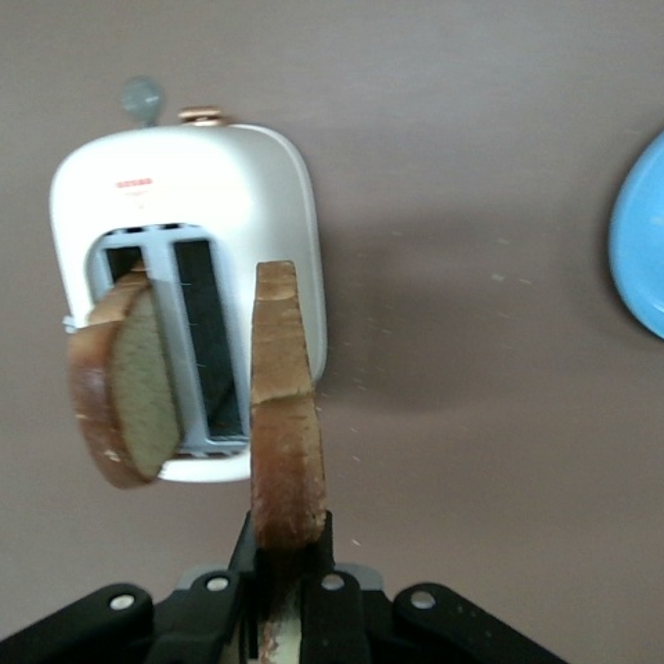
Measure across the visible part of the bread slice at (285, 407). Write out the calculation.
Actual span: about 1.6 cm
Opposite edges: (251, 408), (314, 407)
Span in the image = sqrt((314 - 251)^2 + (408 - 407)^2) = 63 px
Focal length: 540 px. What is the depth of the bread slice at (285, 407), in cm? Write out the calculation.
Distance from the camera = focal length * actual span / span in the image = 540 * 1.6 / 63 = 13.7 cm
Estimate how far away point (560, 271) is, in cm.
43.3
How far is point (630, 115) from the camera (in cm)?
38.9
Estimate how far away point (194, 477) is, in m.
0.348
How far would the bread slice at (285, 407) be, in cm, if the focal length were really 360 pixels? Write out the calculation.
Distance from the camera = focal length * actual span / span in the image = 360 * 1.6 / 63 = 9.1 cm
